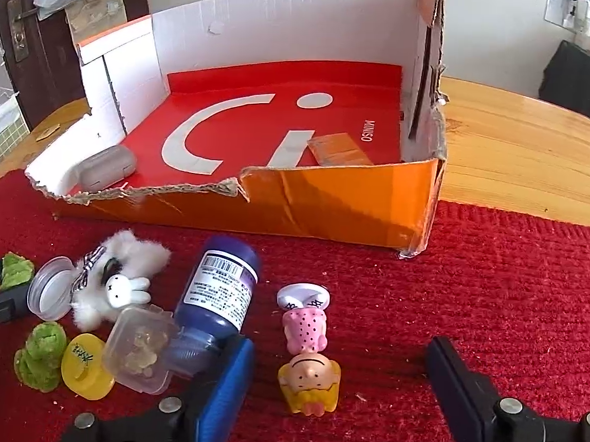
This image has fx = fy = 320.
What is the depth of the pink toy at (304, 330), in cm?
12.2
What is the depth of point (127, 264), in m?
0.133
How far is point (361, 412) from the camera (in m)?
0.111
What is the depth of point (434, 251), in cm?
15.6
